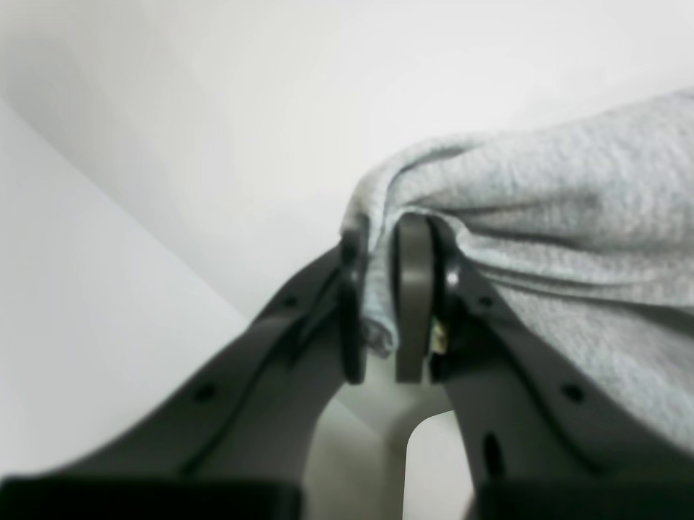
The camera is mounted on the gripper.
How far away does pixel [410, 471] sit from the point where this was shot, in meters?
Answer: 0.632 m
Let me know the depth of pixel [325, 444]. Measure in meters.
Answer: 0.713 m
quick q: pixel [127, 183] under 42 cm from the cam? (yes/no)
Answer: No
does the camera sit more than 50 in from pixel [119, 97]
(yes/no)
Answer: No
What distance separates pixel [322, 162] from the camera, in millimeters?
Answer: 545 mm
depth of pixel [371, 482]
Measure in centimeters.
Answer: 73.0 cm
